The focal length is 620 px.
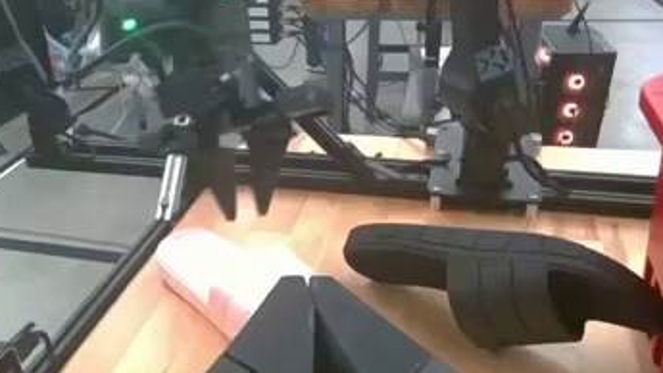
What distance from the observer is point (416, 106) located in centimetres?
324.3

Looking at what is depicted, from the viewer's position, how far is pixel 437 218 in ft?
2.479

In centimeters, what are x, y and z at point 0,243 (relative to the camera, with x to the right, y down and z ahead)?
(-133.0, 22.6, 232.8)

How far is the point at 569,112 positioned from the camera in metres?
2.950

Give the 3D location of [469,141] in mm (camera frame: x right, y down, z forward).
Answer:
(160, -53, 765)

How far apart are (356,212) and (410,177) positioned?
0.276 ft

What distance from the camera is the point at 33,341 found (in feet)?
1.659

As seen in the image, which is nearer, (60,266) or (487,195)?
(487,195)

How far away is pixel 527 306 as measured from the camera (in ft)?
1.571

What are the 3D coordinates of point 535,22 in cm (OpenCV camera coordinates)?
(62.5, -51.1, 205.5)

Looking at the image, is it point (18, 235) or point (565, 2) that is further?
point (18, 235)

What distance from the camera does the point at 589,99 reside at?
2905 mm

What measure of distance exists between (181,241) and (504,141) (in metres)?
0.386

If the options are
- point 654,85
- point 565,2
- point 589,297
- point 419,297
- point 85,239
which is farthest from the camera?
point 85,239

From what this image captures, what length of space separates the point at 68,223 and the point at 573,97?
7.437 feet

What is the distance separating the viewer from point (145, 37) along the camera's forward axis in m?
0.514

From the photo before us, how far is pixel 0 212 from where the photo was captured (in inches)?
101.39

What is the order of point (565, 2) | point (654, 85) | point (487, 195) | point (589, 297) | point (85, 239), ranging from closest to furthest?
point (589, 297), point (654, 85), point (487, 195), point (565, 2), point (85, 239)

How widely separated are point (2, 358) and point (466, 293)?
0.367 metres

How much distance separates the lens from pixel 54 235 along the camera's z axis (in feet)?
7.823

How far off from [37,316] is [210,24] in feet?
5.645

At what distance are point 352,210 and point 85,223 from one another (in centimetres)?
198.9

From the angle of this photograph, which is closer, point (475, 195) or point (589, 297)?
point (589, 297)
